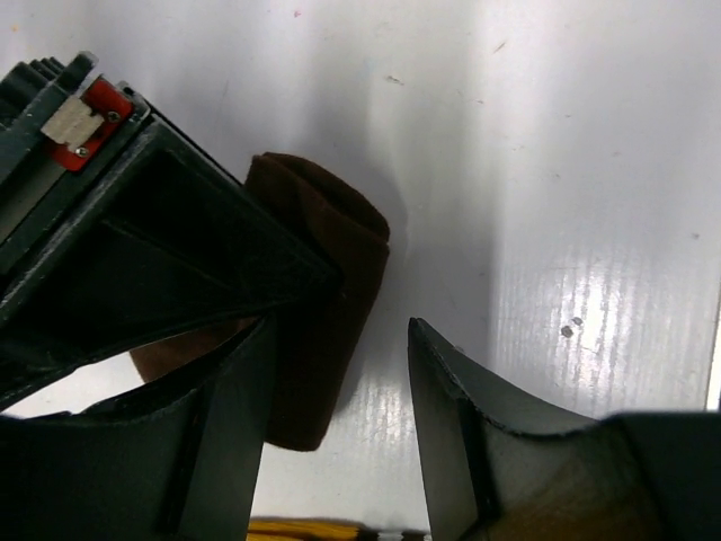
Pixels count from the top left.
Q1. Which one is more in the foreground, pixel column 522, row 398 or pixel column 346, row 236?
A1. pixel column 522, row 398

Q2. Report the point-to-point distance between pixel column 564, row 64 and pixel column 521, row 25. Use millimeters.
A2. 21 mm

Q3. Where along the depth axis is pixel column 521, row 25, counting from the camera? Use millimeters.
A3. 154 mm

